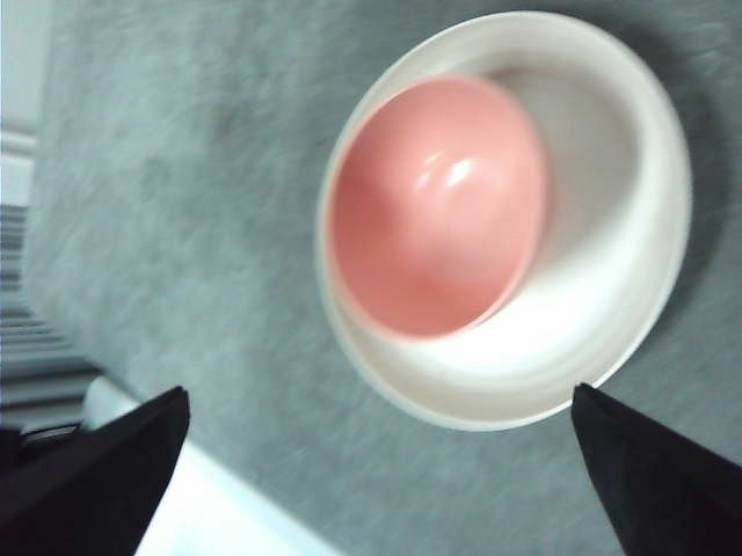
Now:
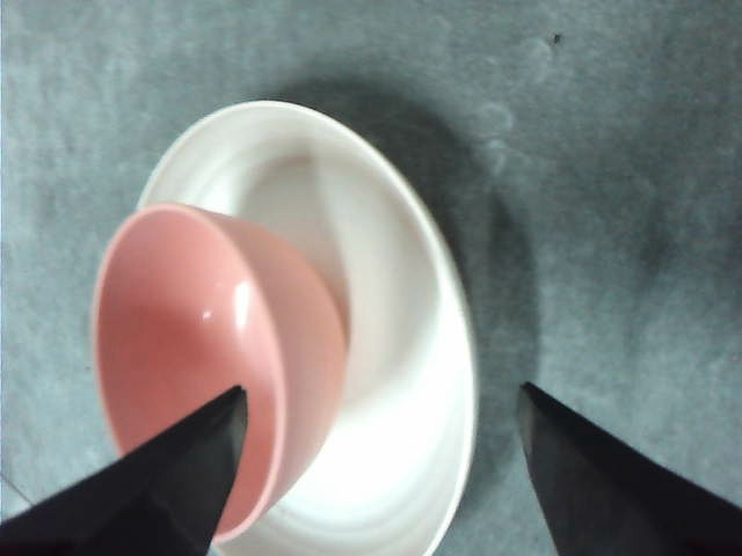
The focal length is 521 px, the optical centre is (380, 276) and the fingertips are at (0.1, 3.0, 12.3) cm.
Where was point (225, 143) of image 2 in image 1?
[455, 52]
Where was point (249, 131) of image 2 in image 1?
[481, 42]
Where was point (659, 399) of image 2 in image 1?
out of view
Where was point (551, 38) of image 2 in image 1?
out of view
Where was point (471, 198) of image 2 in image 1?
[681, 97]
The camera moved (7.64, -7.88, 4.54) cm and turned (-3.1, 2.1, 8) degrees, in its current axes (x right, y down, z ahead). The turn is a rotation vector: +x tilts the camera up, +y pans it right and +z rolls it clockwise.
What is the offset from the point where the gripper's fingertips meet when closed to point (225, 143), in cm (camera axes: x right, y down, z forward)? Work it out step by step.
In image 1: (455, 52)
Lens distortion: small
With the camera's turn undone = (455, 52) rotated by (3.1, -2.1, -8) degrees = (403, 12)
Shift in x = 403 − 225 = 178 px
Pixels from centre = 403 − 380 = 23 px
Depth = (focal length × move right − pixels from centre × move ahead) ÷ shift = (521 × 7.64 − 23 × 4.54) ÷ 178 = (3980.44 − 104.42) ÷ 178 = 3876.02 ÷ 178 = 21.8 cm
Right of the camera = (x − centre x) × depth ÷ focal length = (225 − 380) × 21.8 ÷ 521 = -6.5 cm
Down from the camera = (y − centre y) × depth ÷ focal length = (143 − 276) × 21.8 ÷ 521 = -5.6 cm
Offset = (right, down, depth) − fingertips = (-6.5, -5.6, 21.8) − (0.1, 3.0, 12.3) = (-6.6, -8.6, 9.5) cm
Between the fingers? no
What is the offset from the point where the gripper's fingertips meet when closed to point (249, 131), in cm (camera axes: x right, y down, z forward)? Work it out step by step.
In image 1: (481, 42)
Lens distortion: small
With the camera's turn undone = (481, 42) rotated by (3.1, -2.1, -8) degrees = (428, -2)
Shift in x = 428 − 249 = 179 px
Pixels from centre = 428 − 380 = 48 px
Depth = (focal length × move right − pixels from centre × move ahead) ÷ shift = (521 × 7.64 − 48 × 4.54) ÷ 179 = (3980.44 − 217.92) ÷ 179 = 3762.52 ÷ 179 = 21.0 cm
Right of the camera = (x − centre x) × depth ÷ focal length = (249 − 380) × 21.0 ÷ 521 = -5.3 cm
Down from the camera = (y − centre y) × depth ÷ focal length = (131 − 276) × 21.0 ÷ 521 = -5.8 cm
Offset = (right, down, depth) − fingertips = (-5.3, -5.8, 21.0) − (0.1, 3.0, 12.3) = (-5.4, -8.8, 8.7) cm
Between the fingers? no
